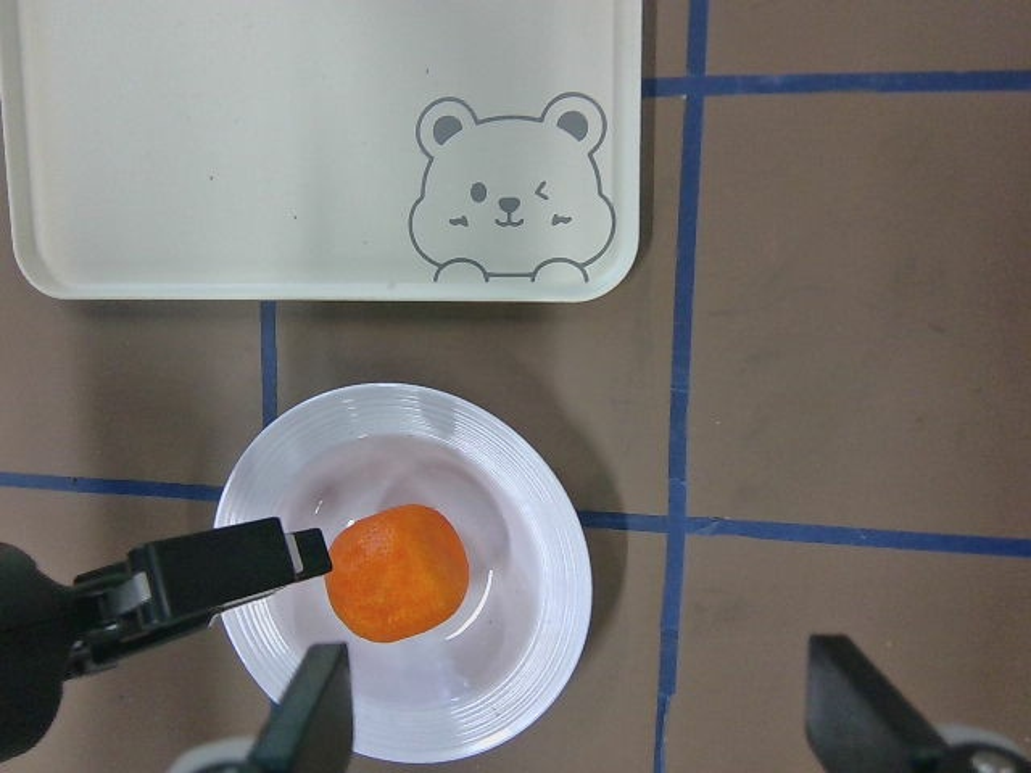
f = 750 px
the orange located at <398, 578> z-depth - 38.3 centimetres.
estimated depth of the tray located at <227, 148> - 43.5 centimetres.
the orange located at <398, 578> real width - 7.4 centimetres.
